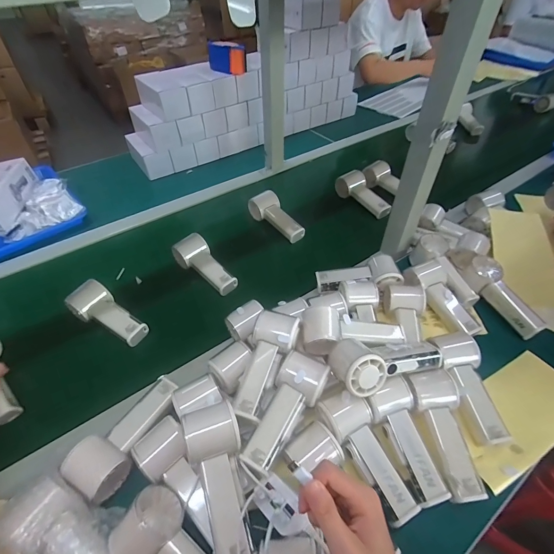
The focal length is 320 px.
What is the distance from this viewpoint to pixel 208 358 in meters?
0.46

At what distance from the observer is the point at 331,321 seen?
0.45 m

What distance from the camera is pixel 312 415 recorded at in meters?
0.45

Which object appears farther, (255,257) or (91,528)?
(255,257)

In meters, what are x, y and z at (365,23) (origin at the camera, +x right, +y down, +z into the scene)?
(0.379, -1.081, 1.357)

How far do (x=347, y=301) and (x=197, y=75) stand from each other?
0.74 m

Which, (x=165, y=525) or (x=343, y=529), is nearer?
(x=343, y=529)

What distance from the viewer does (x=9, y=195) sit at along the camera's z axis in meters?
0.76

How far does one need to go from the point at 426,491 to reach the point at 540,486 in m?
0.52

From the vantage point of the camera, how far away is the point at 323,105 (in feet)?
3.58

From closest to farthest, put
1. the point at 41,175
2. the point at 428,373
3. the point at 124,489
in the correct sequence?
the point at 124,489, the point at 428,373, the point at 41,175

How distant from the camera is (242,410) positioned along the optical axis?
1.287 ft

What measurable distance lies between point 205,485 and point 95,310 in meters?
0.36

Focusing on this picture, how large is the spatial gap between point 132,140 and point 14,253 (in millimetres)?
433

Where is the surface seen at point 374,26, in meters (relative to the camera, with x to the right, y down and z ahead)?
(0.423, -1.086, 1.381)

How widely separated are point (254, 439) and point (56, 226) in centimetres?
67.8

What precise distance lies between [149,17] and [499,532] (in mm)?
1247

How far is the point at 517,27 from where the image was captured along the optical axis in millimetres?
1828

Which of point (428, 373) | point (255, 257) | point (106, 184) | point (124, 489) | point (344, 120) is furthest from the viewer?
point (344, 120)

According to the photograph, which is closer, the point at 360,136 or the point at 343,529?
the point at 343,529

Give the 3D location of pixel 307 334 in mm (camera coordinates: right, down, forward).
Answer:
(44, 82, 458)

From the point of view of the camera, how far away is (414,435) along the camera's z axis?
1.333 ft

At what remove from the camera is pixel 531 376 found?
486 mm
